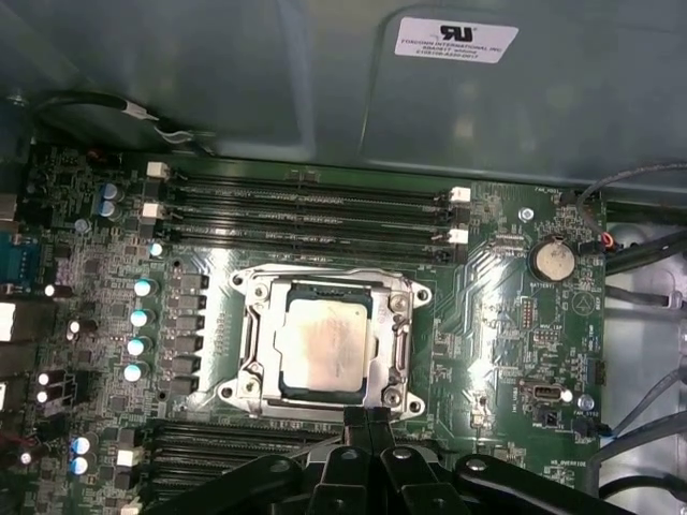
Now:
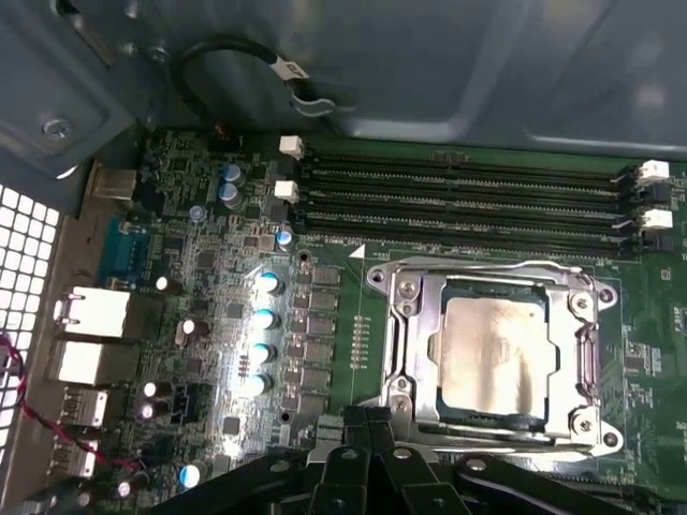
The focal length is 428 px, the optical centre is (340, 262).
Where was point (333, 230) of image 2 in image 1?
[201, 240]
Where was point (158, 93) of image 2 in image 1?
[26, 130]
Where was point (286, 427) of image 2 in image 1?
[162, 404]
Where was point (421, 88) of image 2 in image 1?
[262, 126]
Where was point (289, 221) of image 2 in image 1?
[158, 236]
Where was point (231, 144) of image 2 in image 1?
[111, 161]
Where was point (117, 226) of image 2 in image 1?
[8, 239]
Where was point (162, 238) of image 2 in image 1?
[52, 248]
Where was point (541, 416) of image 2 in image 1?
[360, 392]
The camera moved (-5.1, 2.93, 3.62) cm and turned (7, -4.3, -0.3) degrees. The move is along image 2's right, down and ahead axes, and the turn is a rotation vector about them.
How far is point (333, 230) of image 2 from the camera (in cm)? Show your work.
In image 1: (201, 240)
Lens distortion: small
With the camera's turn undone = (201, 240) rotated by (-7, 4.3, 0.3) degrees = (236, 292)
Parallax in x = 236 − 333 = -97 px
Pixels from centre = 236 − 340 = -104 px
Depth = (focal length × move right − pixels from centre × move ahead) / parallax = (428 × (-5.1) − (-104) × 3.62) / (-97) = (-2182.8 − (-376.48)) / (-97) = -1806.32 / (-97) = 18.6 cm
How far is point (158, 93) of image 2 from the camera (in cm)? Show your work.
In image 1: (26, 130)
Lens distortion: small
With the camera's turn undone = (26, 130) rotated by (-7, 4.3, 0.3) degrees = (81, 189)
Parallax in y = 189 − 93 = 96 px
Pixels from centre = 189 − 262 = -73 px
Depth = (focal length × move down − pixels from centre × move ahead) / parallax = (428 × 2.93 − (-73) × 3.62) / 96 = (1254.04 − (-264.26)) / 96 = 1518.3 / 96 = 15.8 cm
